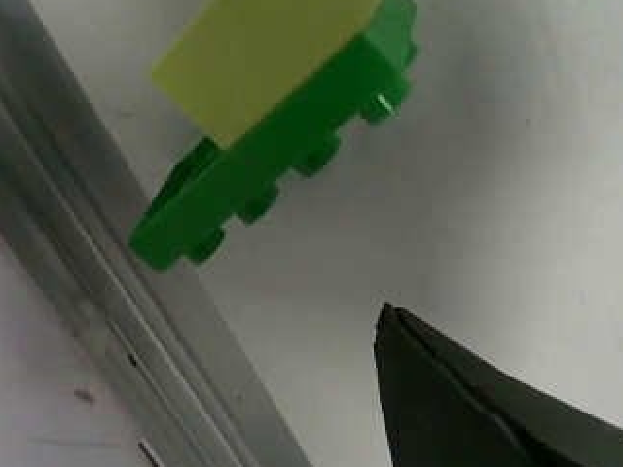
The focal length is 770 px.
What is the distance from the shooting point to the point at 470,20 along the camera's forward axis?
141mm

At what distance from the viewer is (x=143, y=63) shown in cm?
15.7

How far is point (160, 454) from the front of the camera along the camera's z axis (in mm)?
229

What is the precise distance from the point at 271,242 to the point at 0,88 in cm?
7.2

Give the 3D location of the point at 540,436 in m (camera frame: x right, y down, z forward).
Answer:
(0.025, 0.023, 0.088)

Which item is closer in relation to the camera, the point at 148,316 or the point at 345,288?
the point at 345,288

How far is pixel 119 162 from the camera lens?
17.5 cm

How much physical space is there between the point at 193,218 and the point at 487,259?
0.068m

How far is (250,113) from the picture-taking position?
0.407ft

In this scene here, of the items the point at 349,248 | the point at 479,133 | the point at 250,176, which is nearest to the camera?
the point at 250,176

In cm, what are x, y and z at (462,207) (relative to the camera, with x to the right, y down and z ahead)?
(3.1, -0.5, 16.4)

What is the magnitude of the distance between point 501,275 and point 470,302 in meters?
0.010

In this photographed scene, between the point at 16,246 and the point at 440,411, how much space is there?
12.4 centimetres

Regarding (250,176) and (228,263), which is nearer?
(250,176)

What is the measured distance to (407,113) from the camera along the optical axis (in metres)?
0.154

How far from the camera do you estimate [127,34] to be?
0.154 meters

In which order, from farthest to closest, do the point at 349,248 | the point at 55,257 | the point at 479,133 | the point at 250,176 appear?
the point at 55,257 → the point at 349,248 → the point at 479,133 → the point at 250,176

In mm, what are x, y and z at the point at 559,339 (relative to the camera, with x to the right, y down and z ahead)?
(55, 24, 179)

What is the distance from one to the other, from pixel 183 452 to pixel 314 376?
0.058m

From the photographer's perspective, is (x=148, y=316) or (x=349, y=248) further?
(x=148, y=316)

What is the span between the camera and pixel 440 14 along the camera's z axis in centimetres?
14.1

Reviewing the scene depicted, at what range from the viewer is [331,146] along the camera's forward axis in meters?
0.129
